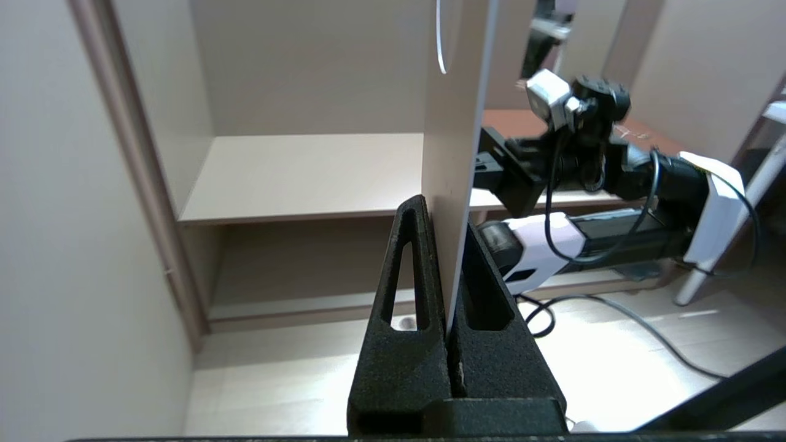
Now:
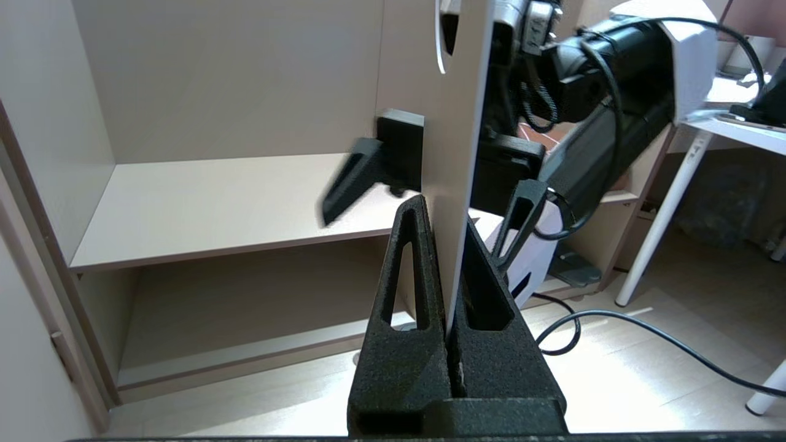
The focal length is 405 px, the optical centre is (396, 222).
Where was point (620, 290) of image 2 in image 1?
[681, 289]
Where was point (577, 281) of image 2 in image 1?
[633, 275]
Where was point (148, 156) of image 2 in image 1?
[241, 130]
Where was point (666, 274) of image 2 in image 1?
[745, 277]
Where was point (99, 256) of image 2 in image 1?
[200, 213]
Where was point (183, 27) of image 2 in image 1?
[274, 18]
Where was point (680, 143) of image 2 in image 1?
[764, 140]
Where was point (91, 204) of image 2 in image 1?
[196, 169]
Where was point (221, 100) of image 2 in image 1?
[302, 83]
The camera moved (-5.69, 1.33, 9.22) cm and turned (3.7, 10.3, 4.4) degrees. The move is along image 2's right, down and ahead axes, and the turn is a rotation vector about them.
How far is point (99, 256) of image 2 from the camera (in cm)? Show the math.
Same point in image 1: (200, 213)
Lens distortion: small
Without the rotation = (200, 213) rotated by (-3.7, -10.3, -4.4) degrees = (101, 260)
Parallax in y = 260 − 256 = 4 px, too small to triangulate
Depth ≈ 78.3 cm
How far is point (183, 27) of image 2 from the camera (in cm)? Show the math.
Same point in image 1: (274, 18)
Lens distortion: small
Without the rotation = (274, 18) rotated by (-3.7, -10.3, -4.4) degrees = (179, 49)
Parallax in y = 49 − 27 = 22 px
Pixels from centre = 49 − 222 = -173 px
Depth = (focal length × move down − pixels from centre × move ahead) / parallax = (405 × 1.33 − (-173) × 9.22) / 22 = (538.65 − (-1595.06)) / 22 = 2133.71 / 22 = 97.0 cm
